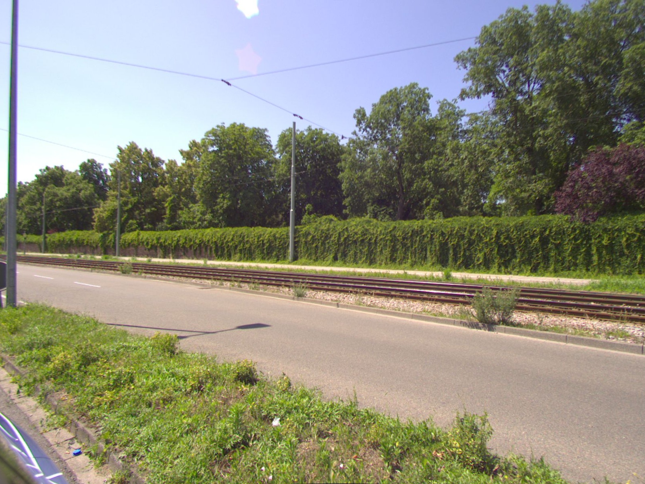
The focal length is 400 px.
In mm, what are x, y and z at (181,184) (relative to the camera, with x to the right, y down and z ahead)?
(-18477, -7398, 53775)

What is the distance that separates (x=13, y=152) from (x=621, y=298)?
16.4 m

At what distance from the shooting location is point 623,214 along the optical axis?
55.8 feet

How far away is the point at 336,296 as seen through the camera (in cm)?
1252

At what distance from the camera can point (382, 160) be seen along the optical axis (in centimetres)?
3136

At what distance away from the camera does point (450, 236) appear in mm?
22005

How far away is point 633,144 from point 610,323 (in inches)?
576

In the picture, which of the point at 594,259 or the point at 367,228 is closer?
the point at 594,259

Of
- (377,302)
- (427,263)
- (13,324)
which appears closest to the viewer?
(13,324)

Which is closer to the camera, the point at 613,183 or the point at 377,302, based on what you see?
the point at 377,302

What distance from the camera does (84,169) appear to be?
81404 millimetres

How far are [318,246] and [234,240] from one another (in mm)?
10044

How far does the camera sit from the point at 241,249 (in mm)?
34824

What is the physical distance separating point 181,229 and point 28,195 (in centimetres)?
5241

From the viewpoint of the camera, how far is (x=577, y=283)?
1441 centimetres

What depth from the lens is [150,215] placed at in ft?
178

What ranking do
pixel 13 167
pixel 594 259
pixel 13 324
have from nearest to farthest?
1. pixel 13 324
2. pixel 13 167
3. pixel 594 259

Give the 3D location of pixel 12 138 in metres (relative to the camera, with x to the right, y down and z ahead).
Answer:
(-6.41, -2.09, 8.63)

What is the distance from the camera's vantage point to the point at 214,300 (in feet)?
38.1

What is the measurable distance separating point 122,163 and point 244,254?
33158mm

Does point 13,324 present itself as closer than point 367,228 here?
Yes

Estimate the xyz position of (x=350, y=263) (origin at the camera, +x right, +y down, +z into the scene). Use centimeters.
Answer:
(191, 143, 2666)

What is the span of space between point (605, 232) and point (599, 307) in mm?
9360
